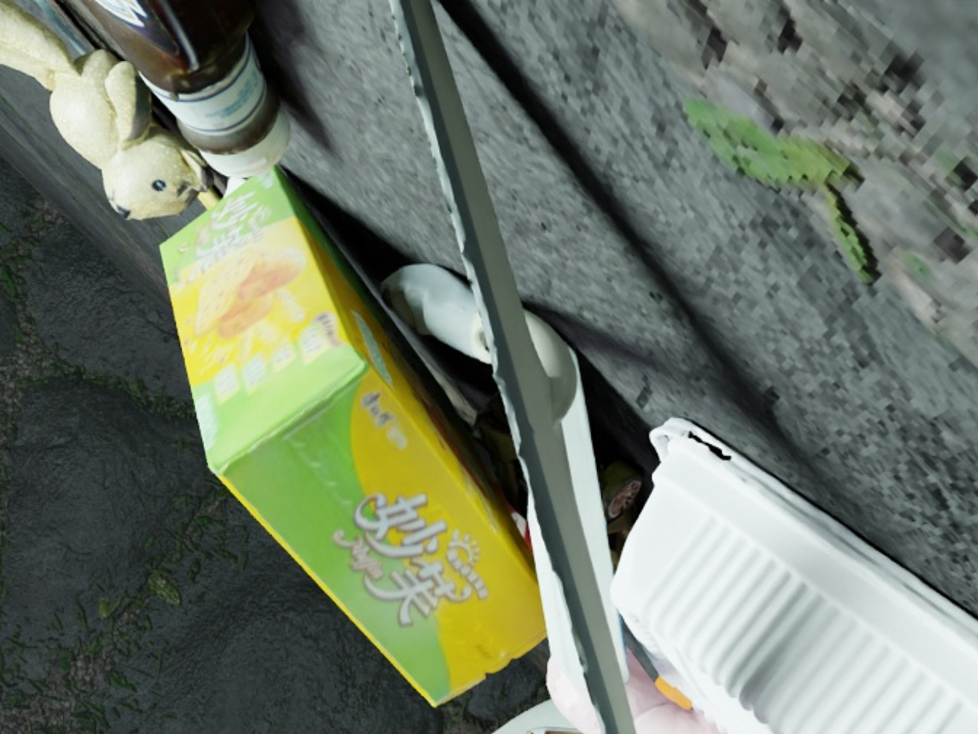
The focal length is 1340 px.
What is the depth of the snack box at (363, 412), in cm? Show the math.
Edge pixels: (189, 223), (482, 681)
True size: about 23.6 cm
Apparent size = sqrt((482 - 189)^2 + (681 - 223)^2) = 544 px
Distance from the camera = focal length * true size / apparent size = 1340 * 23.6 / 544 = 58.1 cm
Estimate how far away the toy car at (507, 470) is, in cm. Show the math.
Edge pixels: (476, 415), (642, 506)
True size: about 8.4 cm
Apparent size = sqrt((642 - 476)^2 + (506 - 415)^2) = 189 px
Distance from the camera = focal length * true size / apparent size = 1340 * 8.4 / 189 = 59.6 cm
